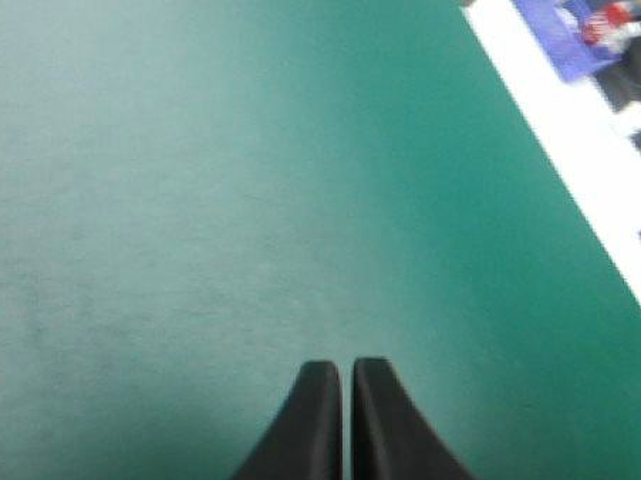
* **the surface at 226,230 vs the surface at 283,64 nearer camera:** surface at 226,230
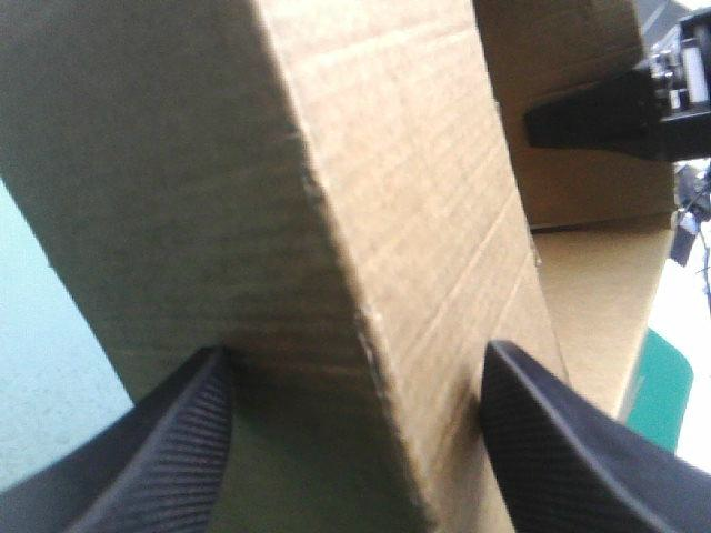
* **the surface at 137,393 vs the surface at 167,201 nearer camera:** surface at 167,201
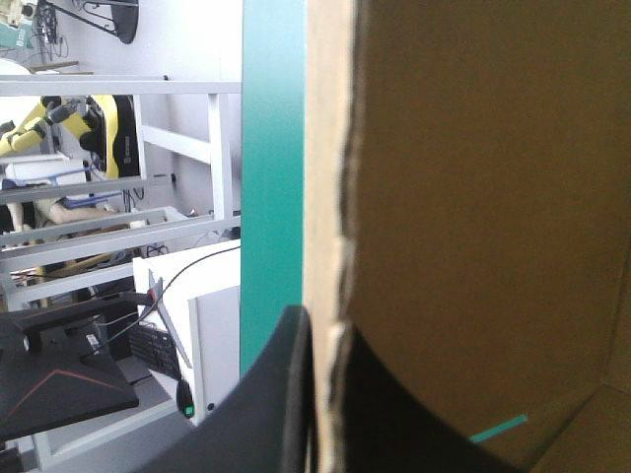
* **the surface at 280,199 vs the surface at 272,441 nearer camera:** surface at 272,441
